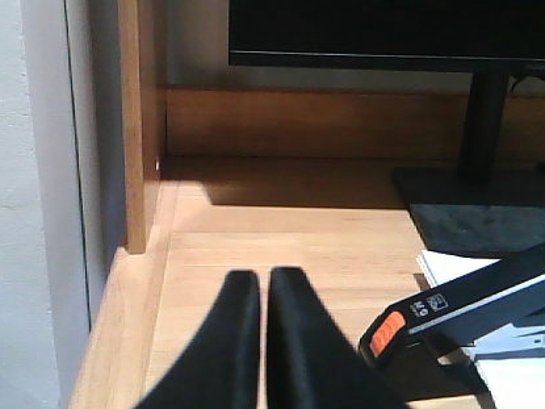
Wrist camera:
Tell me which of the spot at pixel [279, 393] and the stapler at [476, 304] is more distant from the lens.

The stapler at [476, 304]

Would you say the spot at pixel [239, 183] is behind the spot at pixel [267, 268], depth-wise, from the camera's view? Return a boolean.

True

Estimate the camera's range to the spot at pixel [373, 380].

82 mm

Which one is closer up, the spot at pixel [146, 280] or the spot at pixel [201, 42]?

The spot at pixel [146, 280]

